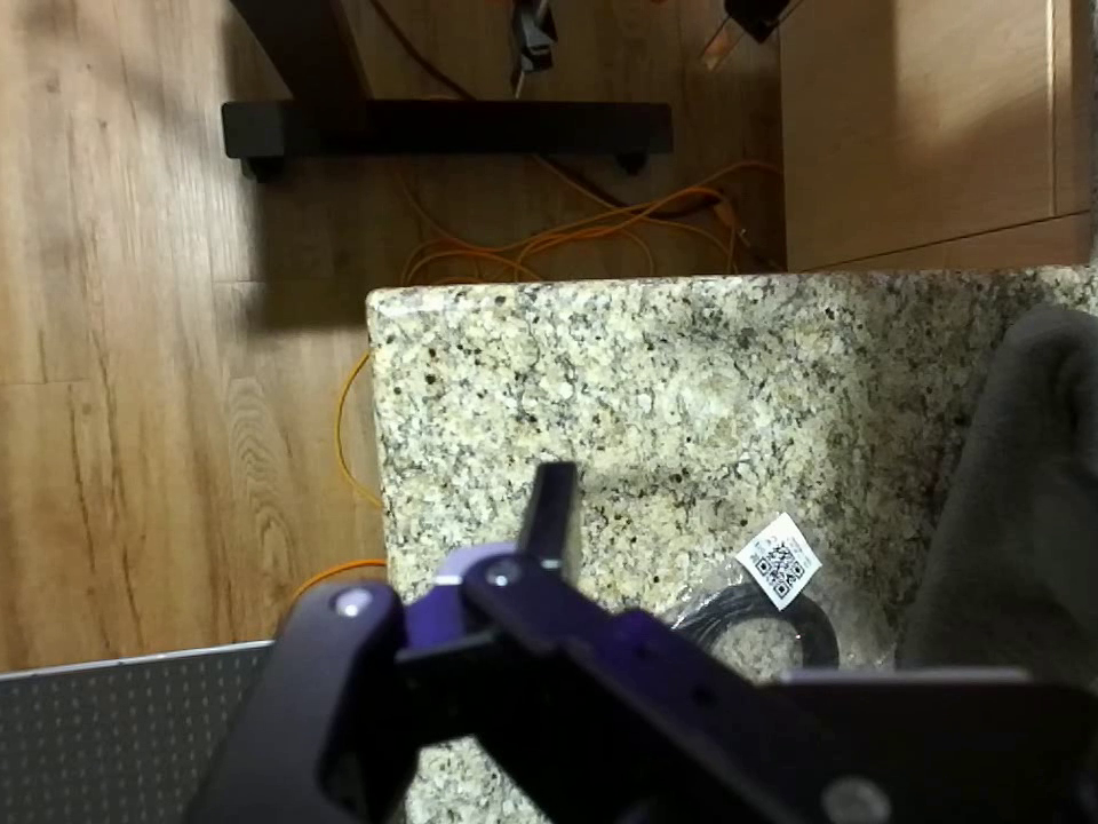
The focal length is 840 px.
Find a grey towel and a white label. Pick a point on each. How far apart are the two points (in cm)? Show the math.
Grey towel: at (1084, 402), depth ≈ 61.2 cm
White label: at (779, 559), depth ≈ 58.9 cm
Offset in the image plane ≈ 25.2 cm
Depth offset = 61.2 − 58.9 = 2.3 cm
Distance = √(offset in the image plane² + depth offset²) = √(25.2² + 2.3²) = 25.3 cm
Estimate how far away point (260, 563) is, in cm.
133.3
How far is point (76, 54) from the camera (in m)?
1.210
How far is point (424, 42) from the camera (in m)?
1.290
